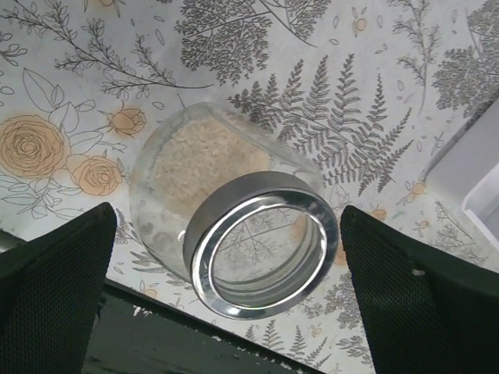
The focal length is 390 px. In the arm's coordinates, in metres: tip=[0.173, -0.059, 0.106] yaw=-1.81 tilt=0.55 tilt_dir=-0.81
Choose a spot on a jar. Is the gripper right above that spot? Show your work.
Jar: at (248, 231)
Spot straight below the gripper: (229, 212)
Error right in the picture ≈ 0.010 m
Error up in the picture ≈ -0.014 m
Picture right, in the arm's axes = (cos(yaw), sin(yaw)) = (cos(-1.81), sin(-1.81)) = (-0.237, -0.972)
Picture up, in the arm's axes = (-sin(yaw), cos(yaw)) = (0.972, -0.237)
Move = error right × picture right + error up × picture up = 0.010 × (-0.237, -0.972) + (-0.014) × (0.972, -0.237) = (-0.016, -0.006) m
Goal = tip + move = (0.173, -0.059) + (-0.016, -0.006) = (0.157, -0.065) m
Length of the move = √((-0.016)² + (-0.006)²) = 0.017 m
Lined up (within 0.02 m)? 0.017 < 0.02, so yes
